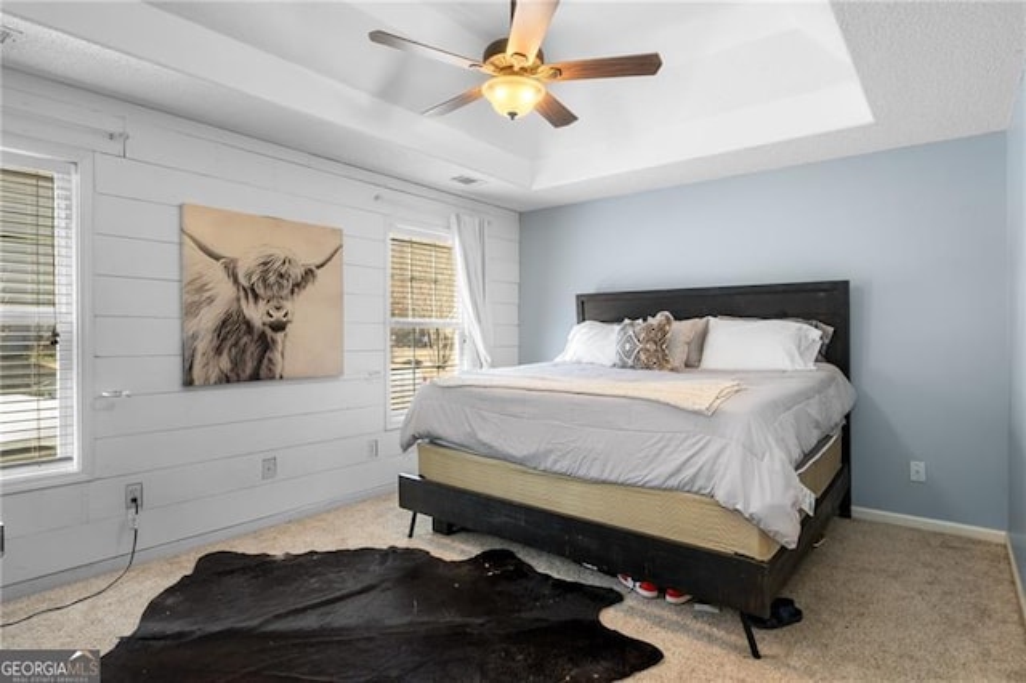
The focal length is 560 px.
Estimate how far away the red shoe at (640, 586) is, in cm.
237.3
